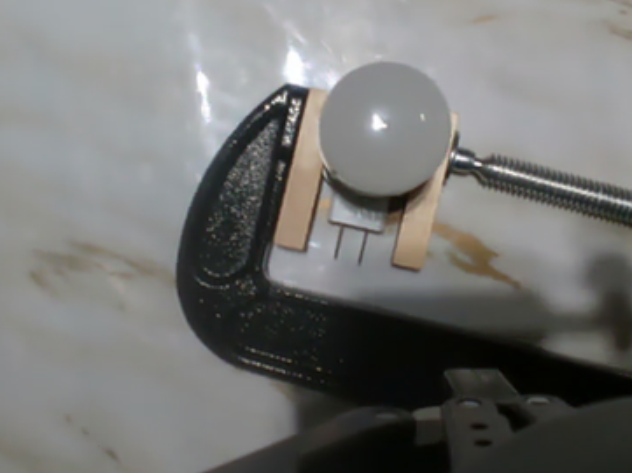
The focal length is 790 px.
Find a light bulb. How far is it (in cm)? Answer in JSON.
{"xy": [384, 128], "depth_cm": 27.9}
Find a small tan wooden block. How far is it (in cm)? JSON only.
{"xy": [419, 230], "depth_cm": 37.3}
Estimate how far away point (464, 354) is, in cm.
38.9
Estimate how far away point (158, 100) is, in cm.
38.9
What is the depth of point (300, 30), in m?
0.390
